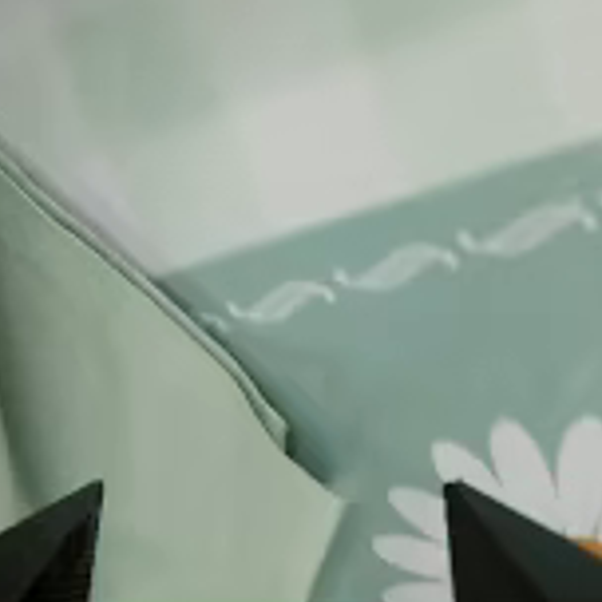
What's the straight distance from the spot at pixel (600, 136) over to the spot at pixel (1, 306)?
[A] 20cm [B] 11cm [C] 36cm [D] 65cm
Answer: [A] 20cm
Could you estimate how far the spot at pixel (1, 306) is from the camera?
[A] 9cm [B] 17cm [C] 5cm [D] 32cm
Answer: [D] 32cm
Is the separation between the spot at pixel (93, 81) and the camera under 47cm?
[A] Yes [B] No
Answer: [A] Yes
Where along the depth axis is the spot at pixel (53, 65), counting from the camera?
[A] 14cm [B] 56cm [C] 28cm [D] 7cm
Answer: [C] 28cm
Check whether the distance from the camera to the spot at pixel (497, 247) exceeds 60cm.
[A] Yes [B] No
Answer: [B] No
